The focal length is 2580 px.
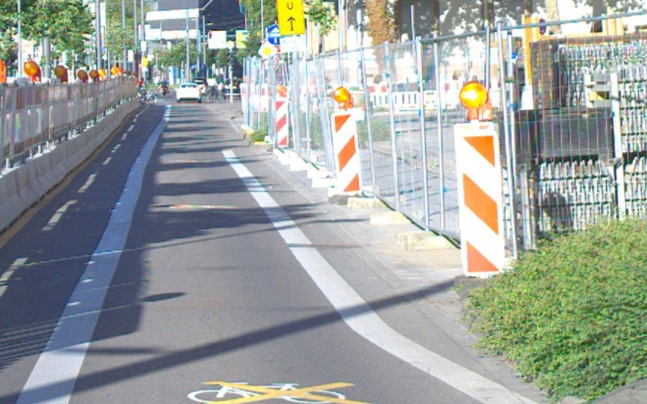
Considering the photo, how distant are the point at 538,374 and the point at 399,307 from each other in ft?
16.0

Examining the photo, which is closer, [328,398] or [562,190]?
[328,398]

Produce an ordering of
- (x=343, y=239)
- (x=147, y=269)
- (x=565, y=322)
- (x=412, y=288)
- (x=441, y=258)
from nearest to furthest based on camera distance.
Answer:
(x=565, y=322) → (x=412, y=288) → (x=147, y=269) → (x=441, y=258) → (x=343, y=239)

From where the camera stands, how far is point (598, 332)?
1308cm

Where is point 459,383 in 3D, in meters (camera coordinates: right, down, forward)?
(0.71, 0.94, 13.60)

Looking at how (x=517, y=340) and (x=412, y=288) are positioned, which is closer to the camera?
(x=517, y=340)

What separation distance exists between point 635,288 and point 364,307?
16.5ft

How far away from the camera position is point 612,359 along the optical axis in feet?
41.5

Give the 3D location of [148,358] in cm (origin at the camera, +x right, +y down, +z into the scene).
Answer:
(-100, 89, 1481)

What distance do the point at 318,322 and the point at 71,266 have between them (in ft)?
18.6

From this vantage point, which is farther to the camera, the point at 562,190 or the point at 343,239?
the point at 343,239

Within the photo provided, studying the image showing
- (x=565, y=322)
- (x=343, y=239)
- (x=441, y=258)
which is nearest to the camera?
(x=565, y=322)

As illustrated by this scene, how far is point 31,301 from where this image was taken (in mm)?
18548

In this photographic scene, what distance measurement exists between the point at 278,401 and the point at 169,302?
6.03m

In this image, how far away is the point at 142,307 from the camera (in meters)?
18.2

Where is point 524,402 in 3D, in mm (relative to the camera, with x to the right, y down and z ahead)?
(987, 978, 12807)

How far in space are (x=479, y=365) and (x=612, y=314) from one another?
155cm

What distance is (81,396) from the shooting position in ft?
42.4

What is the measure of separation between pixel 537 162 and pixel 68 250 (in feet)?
17.0

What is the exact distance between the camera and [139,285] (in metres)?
20.3

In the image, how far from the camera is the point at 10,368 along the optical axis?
14148mm

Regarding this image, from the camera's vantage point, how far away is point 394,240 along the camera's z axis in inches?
1047

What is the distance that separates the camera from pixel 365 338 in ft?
52.8
